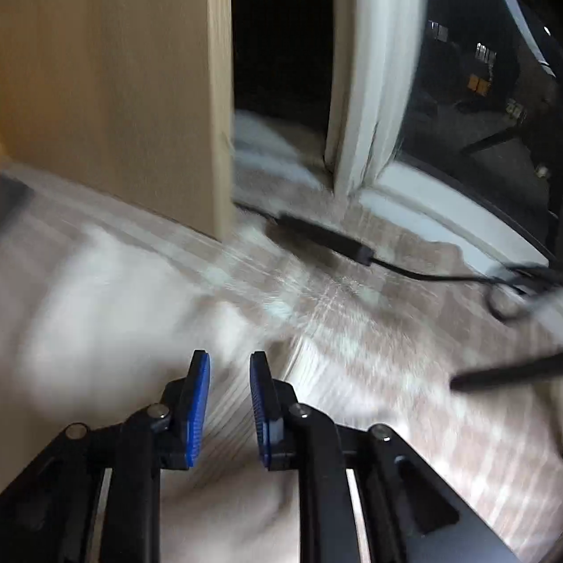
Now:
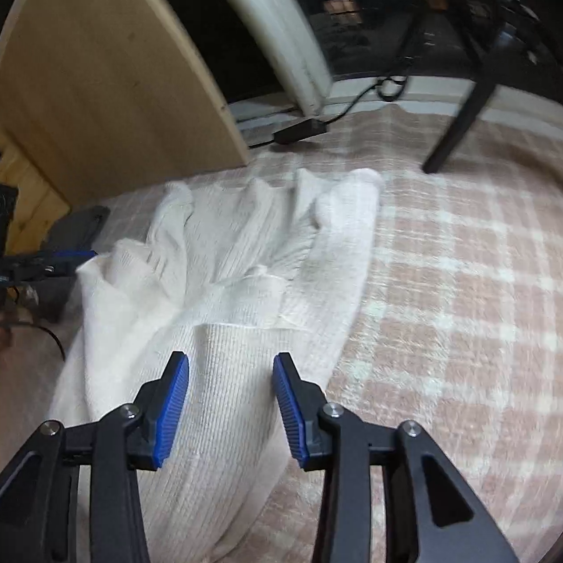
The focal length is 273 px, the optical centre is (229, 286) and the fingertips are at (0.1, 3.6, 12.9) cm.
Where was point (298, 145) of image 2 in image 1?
[310, 251]
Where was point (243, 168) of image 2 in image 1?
[213, 241]
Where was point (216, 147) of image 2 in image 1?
[186, 200]
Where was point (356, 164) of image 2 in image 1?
[378, 339]
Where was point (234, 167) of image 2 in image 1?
[199, 230]
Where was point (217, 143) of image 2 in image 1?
[189, 197]
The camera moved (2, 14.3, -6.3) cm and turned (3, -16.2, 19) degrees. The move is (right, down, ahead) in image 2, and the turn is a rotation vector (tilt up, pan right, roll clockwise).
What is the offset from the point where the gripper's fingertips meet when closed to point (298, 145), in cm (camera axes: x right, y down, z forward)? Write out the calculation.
In image 1: (310, 251)
Lens distortion: too large to triangulate
Depth by eye ≈ 27.1 cm
Right of the camera ≈ 7.8 cm
Down from the camera ≈ -15.9 cm
From the fingertips = (right, down, depth) - fingertips = (7.8, -15.9, 27.1) - (0.1, 3.6, 12.9) = (7.7, -19.5, 14.2) cm
Would closing now pinch that exact spot? no
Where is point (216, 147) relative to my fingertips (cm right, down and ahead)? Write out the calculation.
In image 1: (186, 200)
Lens distortion: too large to triangulate
Depth by eye ≈ 29.8 cm
Right of the camera ≈ -1.5 cm
Down from the camera ≈ -16.8 cm
From the fingertips = (right, down, depth) - fingertips = (-1.5, -16.8, 29.8) - (0.1, 3.6, 12.9) = (-1.6, -20.4, 16.9) cm
Would closing now pinch that exact spot? no
